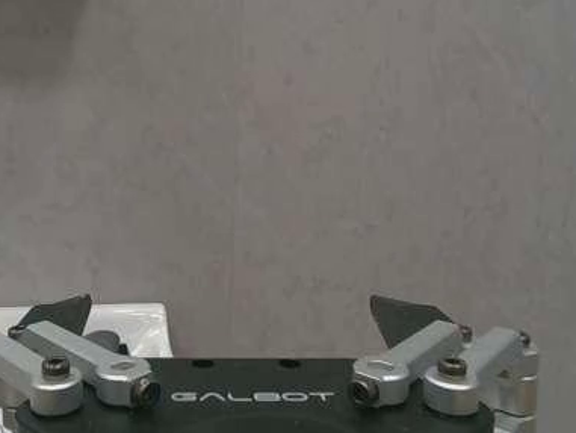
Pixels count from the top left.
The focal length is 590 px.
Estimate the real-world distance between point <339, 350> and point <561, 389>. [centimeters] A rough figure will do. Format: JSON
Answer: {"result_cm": 33}
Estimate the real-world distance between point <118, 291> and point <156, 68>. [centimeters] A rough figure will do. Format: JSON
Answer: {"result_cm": 25}
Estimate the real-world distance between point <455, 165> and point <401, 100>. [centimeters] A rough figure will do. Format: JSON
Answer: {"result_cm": 11}
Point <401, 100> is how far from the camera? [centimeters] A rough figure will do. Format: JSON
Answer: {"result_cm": 72}
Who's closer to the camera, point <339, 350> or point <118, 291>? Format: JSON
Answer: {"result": "point <118, 291>"}
